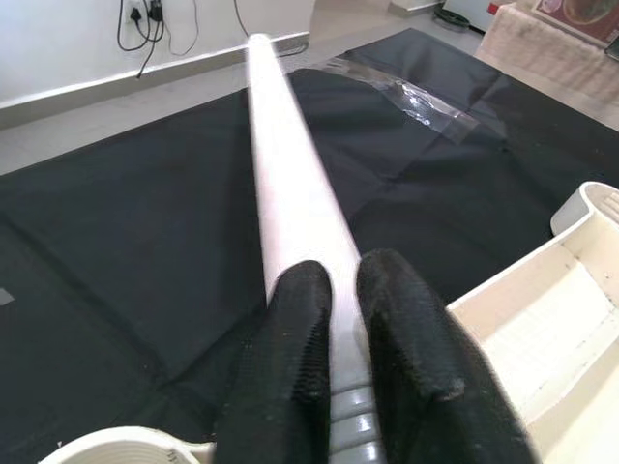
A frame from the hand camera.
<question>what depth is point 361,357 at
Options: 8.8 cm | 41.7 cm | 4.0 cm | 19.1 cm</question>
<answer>8.8 cm</answer>
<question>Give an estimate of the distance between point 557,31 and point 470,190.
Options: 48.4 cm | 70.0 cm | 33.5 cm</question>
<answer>70.0 cm</answer>
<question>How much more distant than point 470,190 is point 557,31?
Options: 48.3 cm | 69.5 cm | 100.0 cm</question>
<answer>48.3 cm</answer>
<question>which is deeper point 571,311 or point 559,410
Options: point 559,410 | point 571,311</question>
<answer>point 571,311</answer>
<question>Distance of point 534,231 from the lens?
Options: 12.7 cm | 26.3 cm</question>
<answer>26.3 cm</answer>
